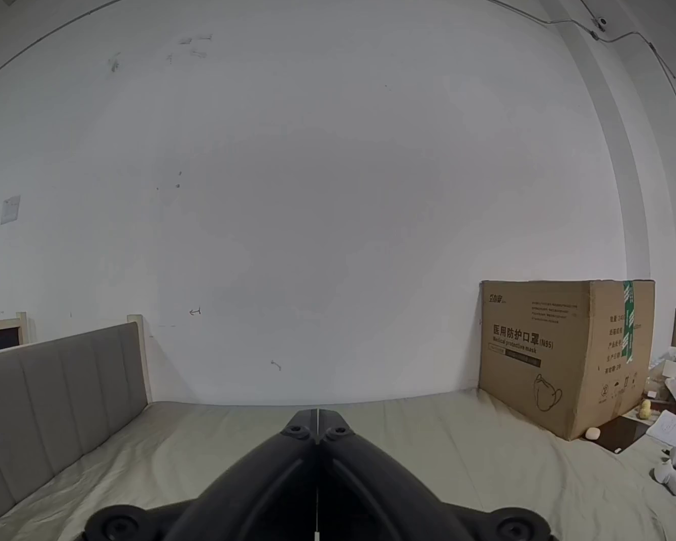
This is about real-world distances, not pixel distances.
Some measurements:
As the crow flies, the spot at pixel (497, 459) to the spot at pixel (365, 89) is 155.6 cm.
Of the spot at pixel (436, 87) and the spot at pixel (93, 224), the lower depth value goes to the spot at pixel (93, 224).
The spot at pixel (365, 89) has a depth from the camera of 122.9 cm.
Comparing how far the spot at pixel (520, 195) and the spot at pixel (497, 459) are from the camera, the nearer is the spot at pixel (497, 459).
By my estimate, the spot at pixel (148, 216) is 108.8 cm from the camera.
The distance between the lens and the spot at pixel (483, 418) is 86.9 cm.
